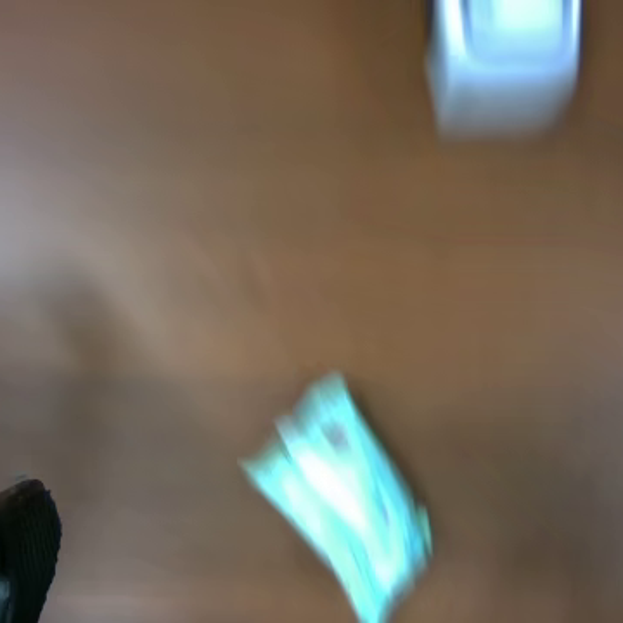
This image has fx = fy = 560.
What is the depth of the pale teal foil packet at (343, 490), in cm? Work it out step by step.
Physical size ≈ 13.0 cm
Opposite edges: (287, 418), (413, 579)
Size in the image = sqrt((413 - 287)^2 + (579 - 418)^2) = 204 px
Depth = focal length * physical size / size in the image = 560 * 13.0 / 204 = 35.7 cm
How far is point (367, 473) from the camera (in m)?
0.341
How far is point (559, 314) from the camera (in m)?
0.395
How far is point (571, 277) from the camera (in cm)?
39.9
